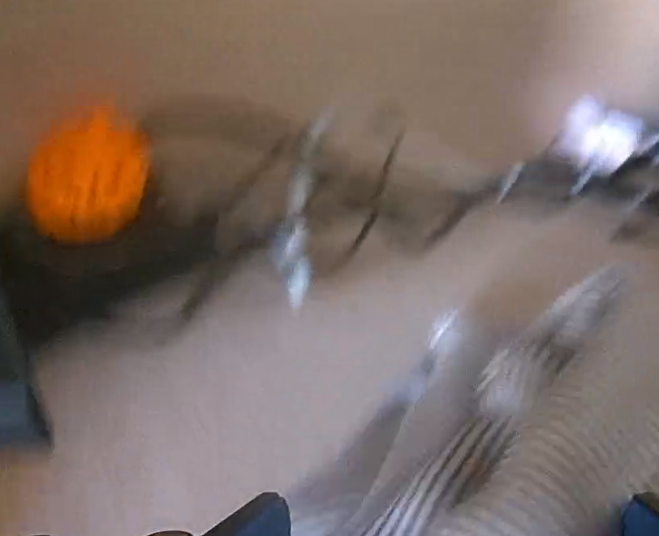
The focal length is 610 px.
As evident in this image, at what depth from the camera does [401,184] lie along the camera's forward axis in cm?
33.6

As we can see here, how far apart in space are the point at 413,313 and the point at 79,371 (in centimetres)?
16.1

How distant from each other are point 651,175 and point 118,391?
391 mm

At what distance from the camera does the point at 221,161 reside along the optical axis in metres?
0.32

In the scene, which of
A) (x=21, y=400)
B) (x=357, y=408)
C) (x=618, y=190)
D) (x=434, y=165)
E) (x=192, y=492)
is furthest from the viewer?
(x=618, y=190)

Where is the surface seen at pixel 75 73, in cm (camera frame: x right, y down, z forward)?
(-12.5, -9.5, 26.4)

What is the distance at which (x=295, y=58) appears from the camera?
1.007ft

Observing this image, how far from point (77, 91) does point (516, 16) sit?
0.25 meters

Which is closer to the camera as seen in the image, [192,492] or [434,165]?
[192,492]

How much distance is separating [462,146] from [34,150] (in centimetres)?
25.8

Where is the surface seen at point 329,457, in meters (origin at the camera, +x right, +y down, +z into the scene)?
(-0.001, 0.073, 0.229)

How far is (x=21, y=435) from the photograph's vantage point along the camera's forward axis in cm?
12.3

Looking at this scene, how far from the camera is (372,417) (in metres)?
0.24

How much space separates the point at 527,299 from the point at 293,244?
13.6 centimetres

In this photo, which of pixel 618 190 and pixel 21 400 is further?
pixel 618 190

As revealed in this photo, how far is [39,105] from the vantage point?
0.27 metres

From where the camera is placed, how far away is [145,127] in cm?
29.1

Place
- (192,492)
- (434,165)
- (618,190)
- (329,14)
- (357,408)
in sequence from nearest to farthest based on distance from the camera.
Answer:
(192,492), (357,408), (329,14), (434,165), (618,190)

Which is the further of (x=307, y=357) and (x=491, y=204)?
(x=491, y=204)

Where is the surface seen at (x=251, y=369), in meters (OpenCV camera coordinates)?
(-0.034, 0.043, 0.260)

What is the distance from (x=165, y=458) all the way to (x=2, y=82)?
0.19 meters

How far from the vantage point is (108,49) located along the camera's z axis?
0.866ft

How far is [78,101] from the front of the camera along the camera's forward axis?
0.27 m
